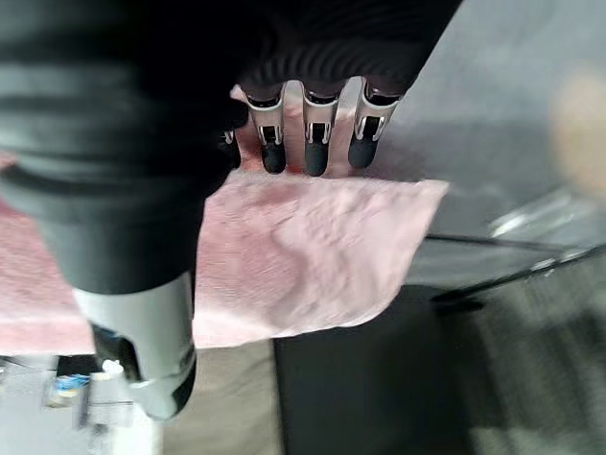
the surface at (230,124) camera distance: 0.065 meters
the surface at (206,396) camera distance: 0.345 meters
the surface at (594,391) camera distance: 0.612 meters
